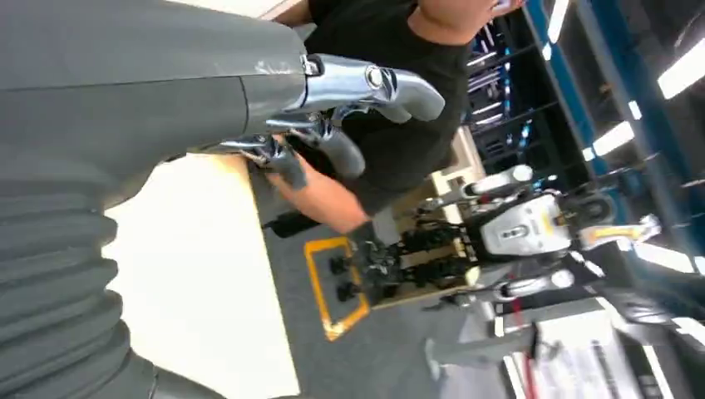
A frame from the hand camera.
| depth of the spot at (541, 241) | 156 cm |
